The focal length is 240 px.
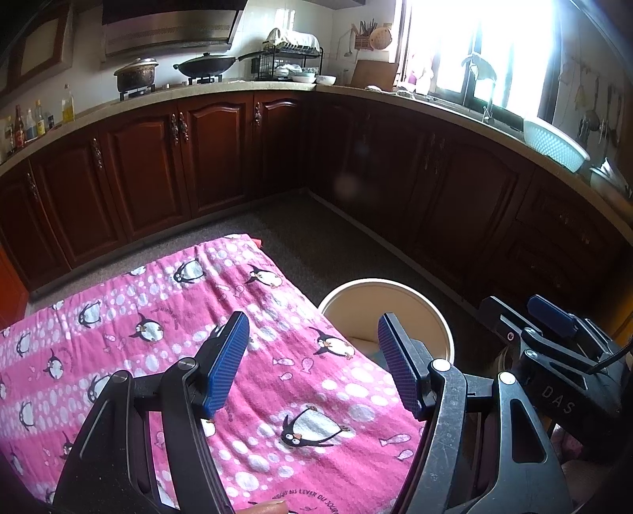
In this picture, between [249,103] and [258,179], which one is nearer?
[249,103]

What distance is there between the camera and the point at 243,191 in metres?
1.38

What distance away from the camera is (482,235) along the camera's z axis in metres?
0.82

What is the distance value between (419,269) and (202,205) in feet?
4.00

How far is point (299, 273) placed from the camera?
113.0 cm

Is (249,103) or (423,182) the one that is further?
(249,103)

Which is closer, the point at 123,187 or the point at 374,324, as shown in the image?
the point at 374,324

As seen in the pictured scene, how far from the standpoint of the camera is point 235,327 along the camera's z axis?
3.88 inches

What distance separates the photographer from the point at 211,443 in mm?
173

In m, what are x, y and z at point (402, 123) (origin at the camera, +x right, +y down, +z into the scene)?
(0.395, -0.602, 0.916)

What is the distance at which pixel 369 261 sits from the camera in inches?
48.37

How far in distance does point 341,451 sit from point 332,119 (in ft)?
4.72

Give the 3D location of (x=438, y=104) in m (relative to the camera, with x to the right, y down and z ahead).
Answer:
(0.780, -0.967, 1.154)

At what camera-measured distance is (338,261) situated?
47.80 inches

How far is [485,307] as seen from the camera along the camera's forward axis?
13.4cm

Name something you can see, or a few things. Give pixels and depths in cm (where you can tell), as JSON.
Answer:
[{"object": "window", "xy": [479, 51]}, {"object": "pink cloth", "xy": [277, 356], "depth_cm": 25.9}]

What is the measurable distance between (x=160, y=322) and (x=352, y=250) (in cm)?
110.1

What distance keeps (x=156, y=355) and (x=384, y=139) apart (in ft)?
3.86
